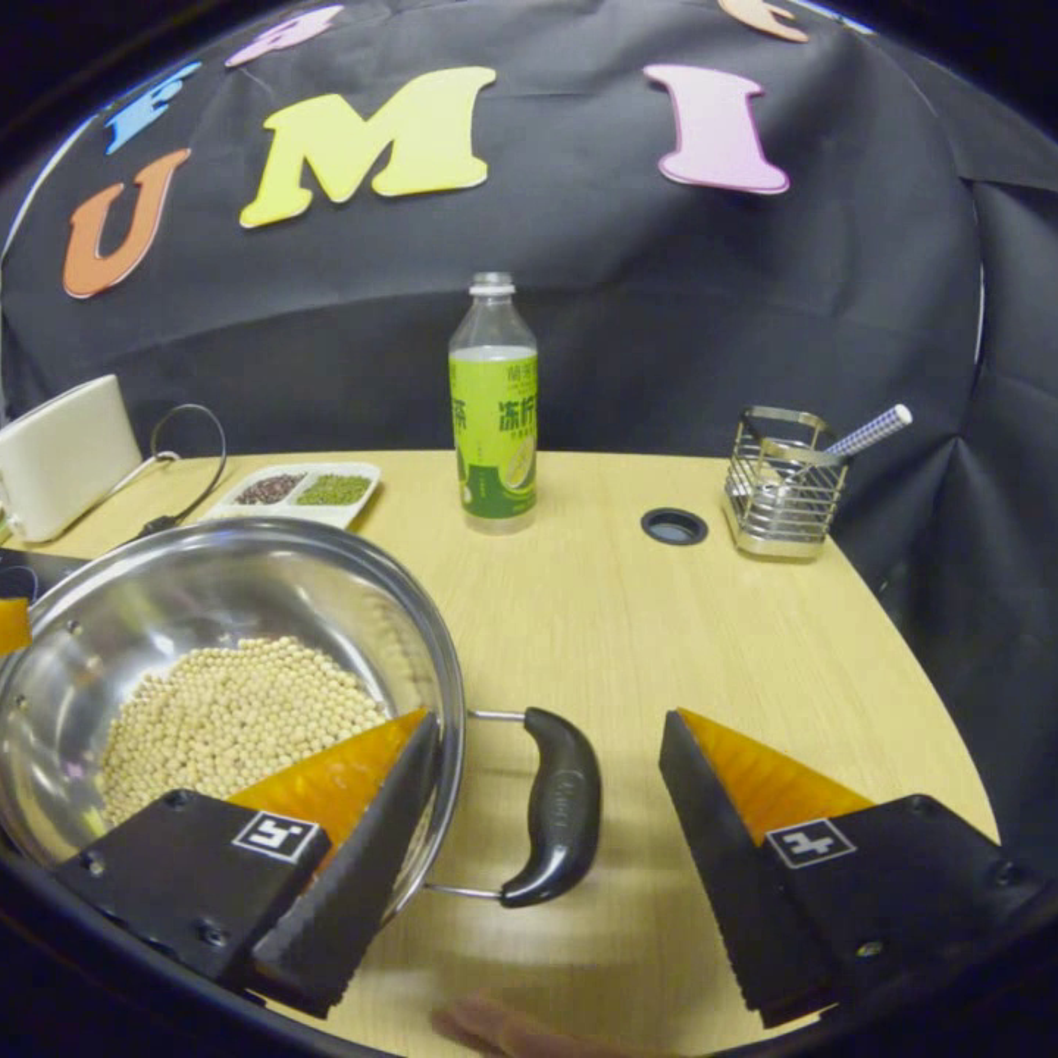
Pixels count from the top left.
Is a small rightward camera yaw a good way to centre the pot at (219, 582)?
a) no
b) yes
a
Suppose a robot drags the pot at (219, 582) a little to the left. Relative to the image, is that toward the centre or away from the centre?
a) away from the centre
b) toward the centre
a
